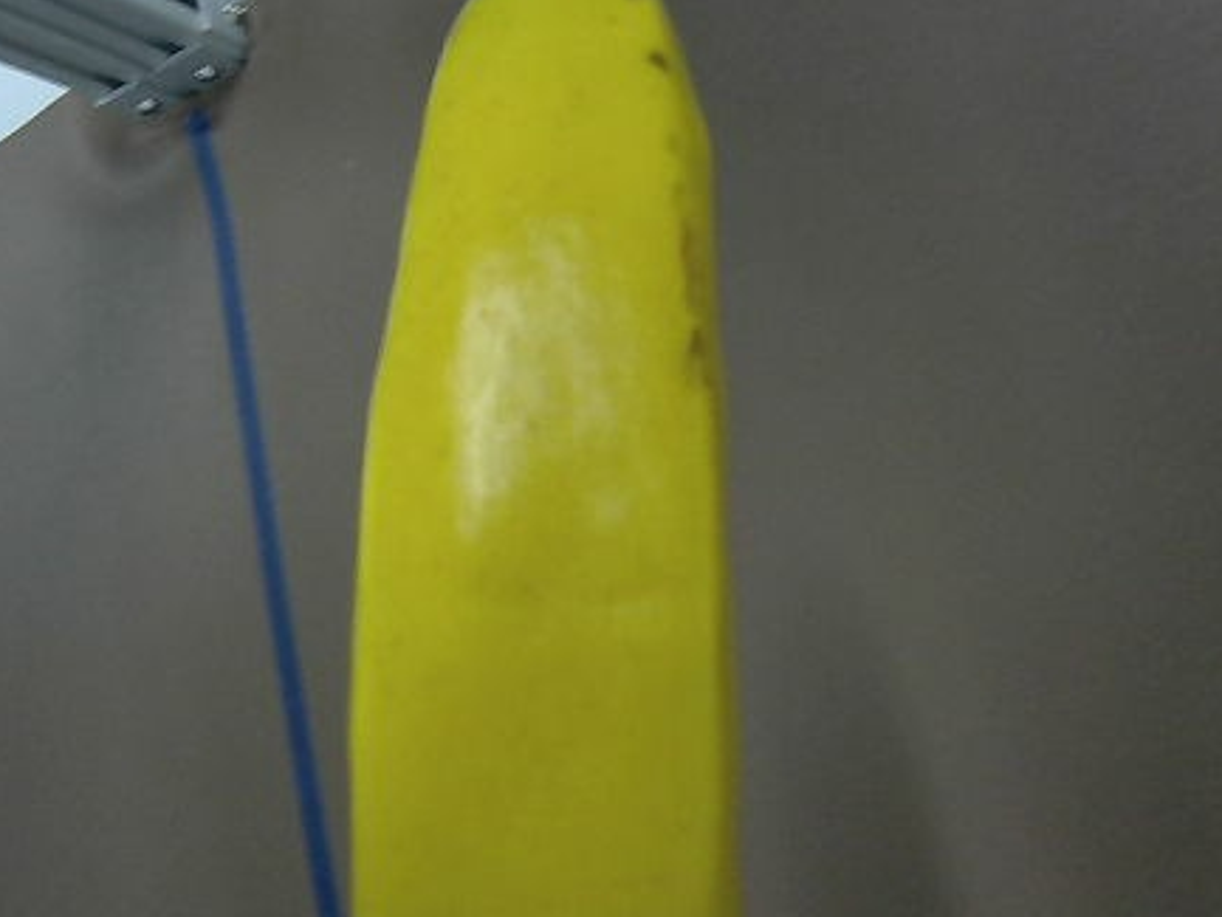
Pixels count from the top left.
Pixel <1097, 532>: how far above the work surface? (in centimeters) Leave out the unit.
0.0

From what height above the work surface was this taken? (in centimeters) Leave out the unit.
35.3

